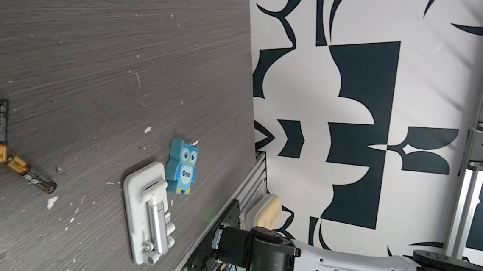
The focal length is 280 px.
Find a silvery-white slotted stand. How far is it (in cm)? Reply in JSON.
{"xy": [152, 226], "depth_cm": 34.9}
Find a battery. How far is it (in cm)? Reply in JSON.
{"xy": [16, 163], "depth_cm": 21.4}
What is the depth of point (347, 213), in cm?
74.3
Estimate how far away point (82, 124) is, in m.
0.269
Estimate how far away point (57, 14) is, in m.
0.239
